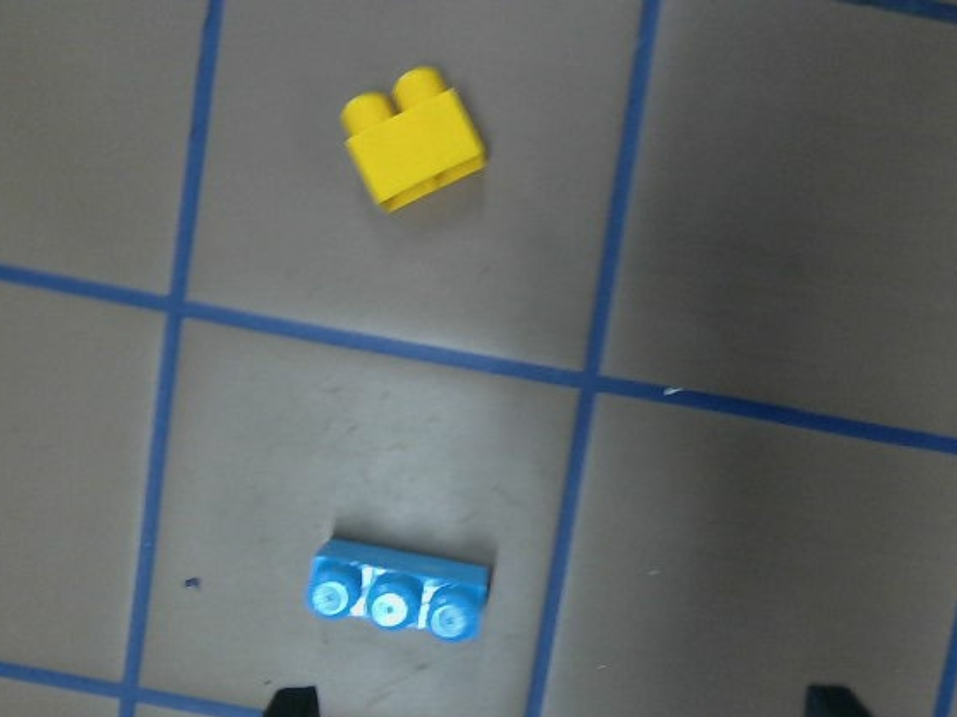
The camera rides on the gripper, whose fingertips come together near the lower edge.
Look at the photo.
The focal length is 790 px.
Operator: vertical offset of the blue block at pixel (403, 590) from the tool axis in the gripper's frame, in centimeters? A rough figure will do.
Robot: down 6 centimeters
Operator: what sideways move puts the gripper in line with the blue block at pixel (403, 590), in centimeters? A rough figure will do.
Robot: left 7 centimeters
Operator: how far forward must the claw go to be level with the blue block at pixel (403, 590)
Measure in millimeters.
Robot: around 260 millimeters
